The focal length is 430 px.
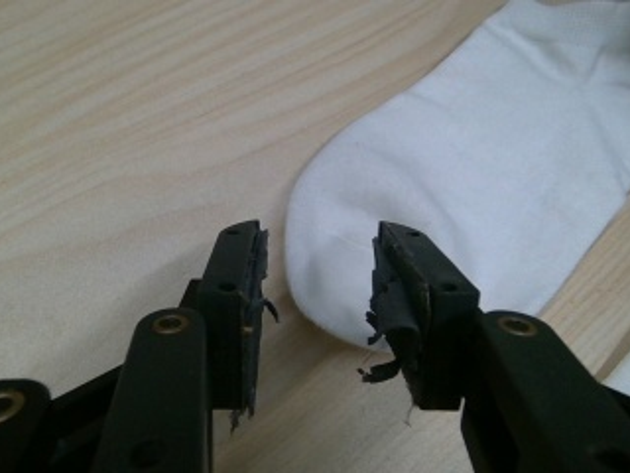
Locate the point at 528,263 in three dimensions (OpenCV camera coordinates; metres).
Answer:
(0.069, 0.009, 0.143)

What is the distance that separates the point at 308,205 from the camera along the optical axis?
0.390 ft

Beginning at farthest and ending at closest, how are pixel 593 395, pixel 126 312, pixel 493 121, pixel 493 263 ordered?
pixel 493 121
pixel 493 263
pixel 126 312
pixel 593 395

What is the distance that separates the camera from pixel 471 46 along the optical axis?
0.589ft

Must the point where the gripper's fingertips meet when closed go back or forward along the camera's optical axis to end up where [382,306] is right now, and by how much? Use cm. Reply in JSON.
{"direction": "back", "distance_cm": 3.2}

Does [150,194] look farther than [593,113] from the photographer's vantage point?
No

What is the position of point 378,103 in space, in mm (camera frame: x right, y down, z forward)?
(23, -49, 158)

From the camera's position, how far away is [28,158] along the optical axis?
0.124 meters

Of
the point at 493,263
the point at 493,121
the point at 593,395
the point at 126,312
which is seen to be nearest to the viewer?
the point at 593,395

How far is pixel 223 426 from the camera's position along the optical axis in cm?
10.6

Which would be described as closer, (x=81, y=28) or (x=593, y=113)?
(x=81, y=28)

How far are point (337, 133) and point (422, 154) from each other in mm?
30

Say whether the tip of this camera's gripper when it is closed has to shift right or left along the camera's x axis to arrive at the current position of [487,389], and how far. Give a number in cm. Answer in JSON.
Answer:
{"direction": "right", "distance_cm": 2.5}

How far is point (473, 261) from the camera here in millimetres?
137

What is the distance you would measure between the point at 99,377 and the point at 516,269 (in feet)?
0.409

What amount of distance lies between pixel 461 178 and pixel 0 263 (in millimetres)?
145

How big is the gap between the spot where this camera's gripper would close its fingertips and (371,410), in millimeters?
41

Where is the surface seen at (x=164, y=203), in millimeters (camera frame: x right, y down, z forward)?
(-46, -10, 127)

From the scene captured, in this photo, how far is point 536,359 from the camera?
6.3cm

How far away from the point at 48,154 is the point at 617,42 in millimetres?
232

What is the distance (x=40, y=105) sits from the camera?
132 millimetres

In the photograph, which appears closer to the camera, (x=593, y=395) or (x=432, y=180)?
(x=593, y=395)

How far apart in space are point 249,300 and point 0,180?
9.6cm

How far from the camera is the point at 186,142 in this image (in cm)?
13.6

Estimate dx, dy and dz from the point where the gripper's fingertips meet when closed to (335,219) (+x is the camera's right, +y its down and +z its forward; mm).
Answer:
(4, -12, 3)

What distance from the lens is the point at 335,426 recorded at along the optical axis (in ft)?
0.367

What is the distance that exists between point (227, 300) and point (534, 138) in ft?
0.466
